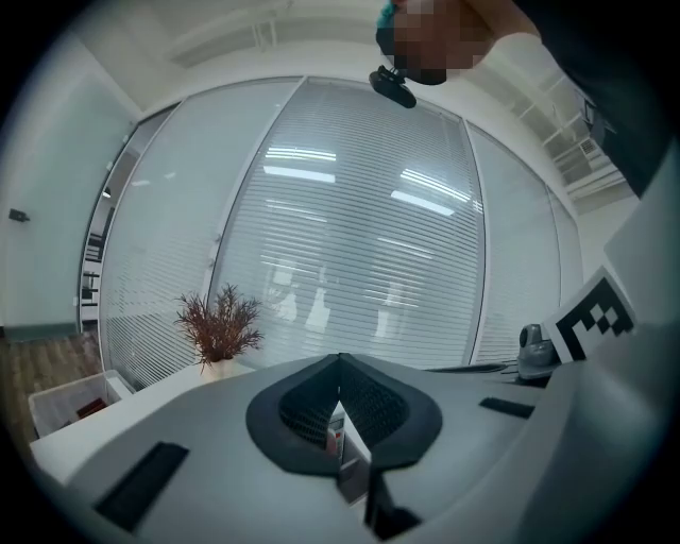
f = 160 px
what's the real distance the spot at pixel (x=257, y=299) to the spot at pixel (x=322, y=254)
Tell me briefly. Estimated: 275 mm.
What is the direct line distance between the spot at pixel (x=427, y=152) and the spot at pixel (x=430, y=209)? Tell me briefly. Close to 343 mm.
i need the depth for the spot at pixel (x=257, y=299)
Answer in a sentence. It's 517 mm away.
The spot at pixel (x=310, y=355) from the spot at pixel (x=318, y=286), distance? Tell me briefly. Best guess: 242 mm.
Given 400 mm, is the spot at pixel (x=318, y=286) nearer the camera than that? no
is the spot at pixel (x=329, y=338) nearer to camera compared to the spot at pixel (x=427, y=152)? yes
